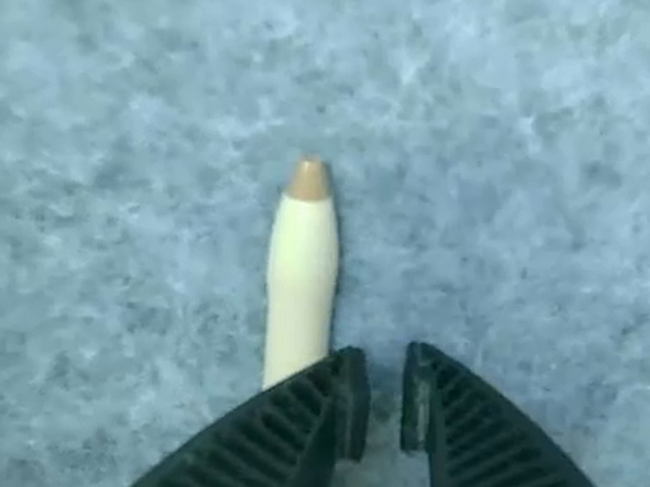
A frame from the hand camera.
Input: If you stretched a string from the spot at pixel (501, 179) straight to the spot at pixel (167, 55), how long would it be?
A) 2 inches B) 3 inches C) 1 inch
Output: A
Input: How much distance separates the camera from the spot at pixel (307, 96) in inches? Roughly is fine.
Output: 4 inches
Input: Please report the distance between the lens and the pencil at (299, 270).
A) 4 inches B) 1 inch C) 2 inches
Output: A
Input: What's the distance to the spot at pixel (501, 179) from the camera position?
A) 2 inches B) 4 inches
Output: B
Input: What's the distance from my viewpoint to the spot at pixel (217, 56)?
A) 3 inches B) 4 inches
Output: B
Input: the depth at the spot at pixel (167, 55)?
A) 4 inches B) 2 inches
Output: A
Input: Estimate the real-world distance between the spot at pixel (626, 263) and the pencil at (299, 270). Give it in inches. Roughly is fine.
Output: 2 inches
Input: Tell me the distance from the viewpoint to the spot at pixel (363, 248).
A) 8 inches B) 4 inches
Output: B
